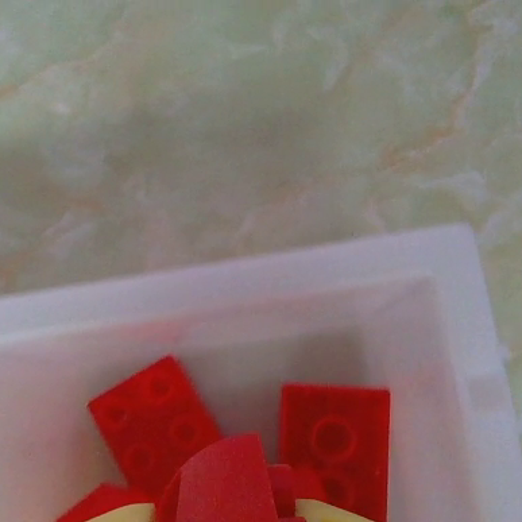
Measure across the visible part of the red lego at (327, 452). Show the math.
True size ≈ 3.1 cm
Edges: (281, 451), (387, 455)
Apparent size = sqrt((387 - 281)^2 + (455 - 451)^2) = 106 px
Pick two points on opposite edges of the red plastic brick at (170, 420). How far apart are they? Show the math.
True size ≈ 3.2 cm
Edges: (113, 455), (201, 402)
Apparent size = sqrt((201 - 113)^2 + (455 - 402)^2) = 103 px
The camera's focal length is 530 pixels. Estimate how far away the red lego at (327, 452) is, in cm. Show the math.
Depth = focal length * true size / apparent size = 530 * 3.1 / 106 = 15.5 cm
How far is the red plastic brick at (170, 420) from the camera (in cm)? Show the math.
Depth = focal length * true size / apparent size = 530 * 3.2 / 103 = 16.5 cm
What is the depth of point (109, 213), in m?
0.20
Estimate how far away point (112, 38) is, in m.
0.21
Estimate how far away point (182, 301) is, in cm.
11.1
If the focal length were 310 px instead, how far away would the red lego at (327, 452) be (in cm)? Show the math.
Depth = focal length * true size / apparent size = 310 * 3.1 / 106 = 9.1 cm
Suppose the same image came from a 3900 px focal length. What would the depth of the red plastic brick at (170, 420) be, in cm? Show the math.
Depth = focal length * true size / apparent size = 3900 * 3.2 / 103 = 121.2 cm
